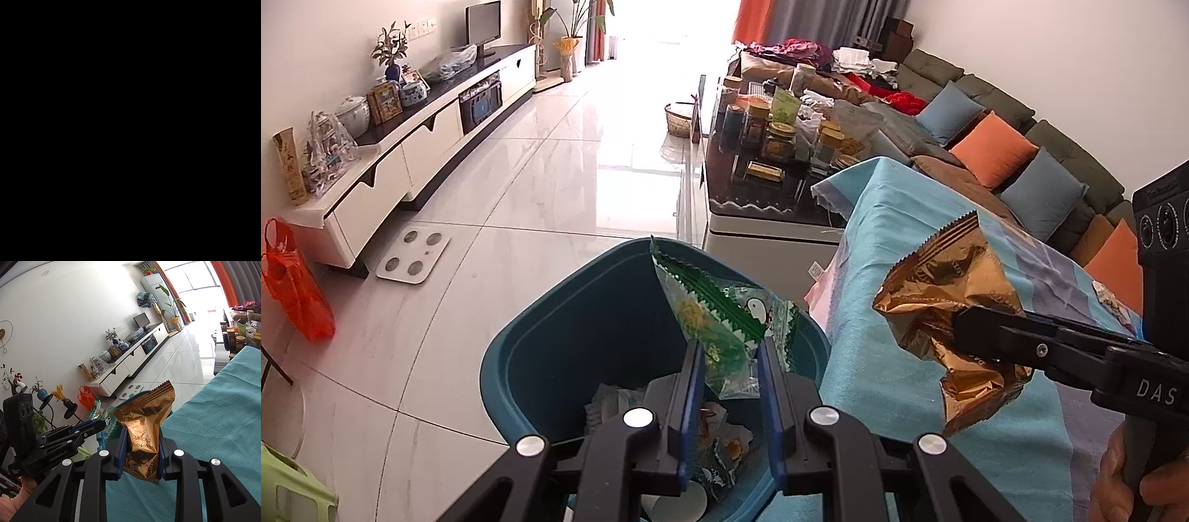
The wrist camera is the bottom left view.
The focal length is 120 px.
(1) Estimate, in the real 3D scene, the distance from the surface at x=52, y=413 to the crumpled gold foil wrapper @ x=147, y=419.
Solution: 165 cm
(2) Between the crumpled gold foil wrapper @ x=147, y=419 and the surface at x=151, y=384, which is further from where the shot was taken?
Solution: the surface at x=151, y=384
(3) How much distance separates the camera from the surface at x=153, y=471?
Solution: 8 cm
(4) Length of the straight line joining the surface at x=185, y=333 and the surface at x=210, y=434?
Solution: 278 cm
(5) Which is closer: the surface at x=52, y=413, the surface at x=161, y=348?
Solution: the surface at x=52, y=413
